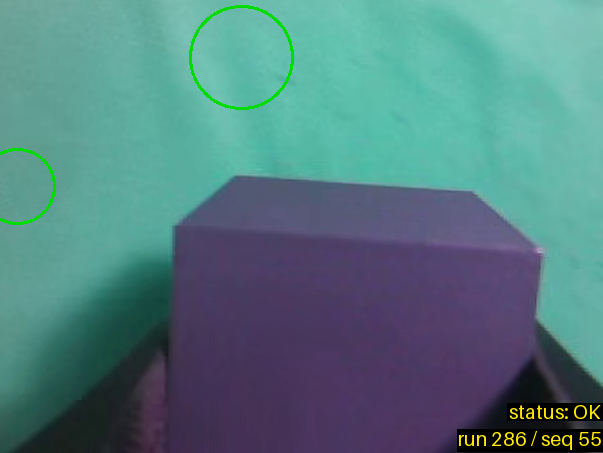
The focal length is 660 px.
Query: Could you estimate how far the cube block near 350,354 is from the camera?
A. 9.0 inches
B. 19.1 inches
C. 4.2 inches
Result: C
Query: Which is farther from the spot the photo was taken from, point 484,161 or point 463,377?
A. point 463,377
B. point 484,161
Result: B
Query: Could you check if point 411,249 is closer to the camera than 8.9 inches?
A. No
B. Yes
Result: B
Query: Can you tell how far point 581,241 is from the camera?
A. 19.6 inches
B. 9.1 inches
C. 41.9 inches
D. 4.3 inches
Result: B
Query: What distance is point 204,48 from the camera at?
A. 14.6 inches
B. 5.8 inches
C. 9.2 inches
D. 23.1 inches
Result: C
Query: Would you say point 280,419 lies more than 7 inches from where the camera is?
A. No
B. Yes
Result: A
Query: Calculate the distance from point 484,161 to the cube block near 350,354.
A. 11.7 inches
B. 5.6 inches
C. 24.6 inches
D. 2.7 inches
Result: B
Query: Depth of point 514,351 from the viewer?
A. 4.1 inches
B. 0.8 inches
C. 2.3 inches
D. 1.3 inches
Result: A
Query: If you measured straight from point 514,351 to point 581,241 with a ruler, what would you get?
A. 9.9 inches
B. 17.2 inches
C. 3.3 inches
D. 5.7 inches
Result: D
